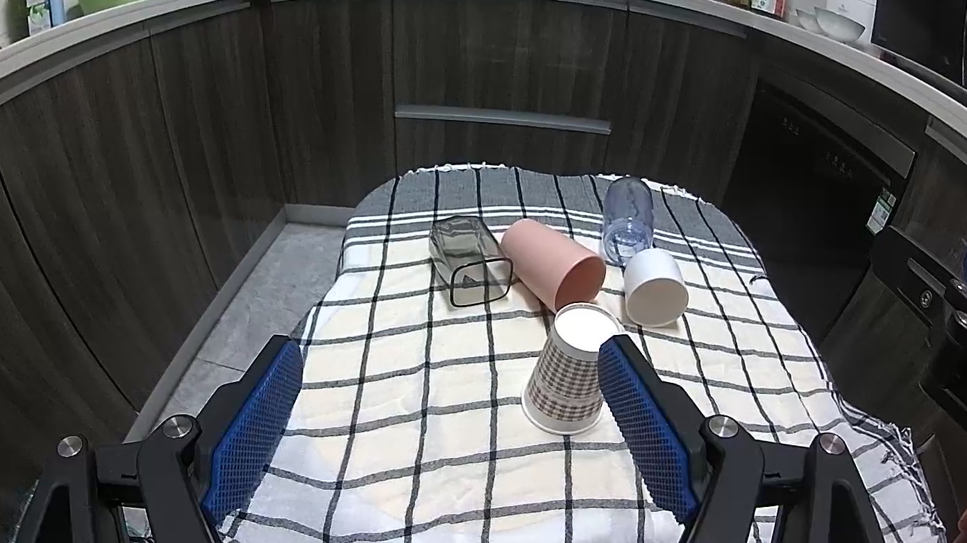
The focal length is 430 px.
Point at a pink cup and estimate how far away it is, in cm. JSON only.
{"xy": [564, 273], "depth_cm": 38.9}
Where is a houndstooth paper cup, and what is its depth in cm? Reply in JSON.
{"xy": [560, 401], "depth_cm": 29.7}
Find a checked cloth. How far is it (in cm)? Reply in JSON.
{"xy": [414, 517], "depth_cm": 24.9}
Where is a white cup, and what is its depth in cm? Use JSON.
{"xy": [657, 295], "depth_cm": 39.2}
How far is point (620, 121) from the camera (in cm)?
106.4
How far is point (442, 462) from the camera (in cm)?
28.9
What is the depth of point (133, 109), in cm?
61.7
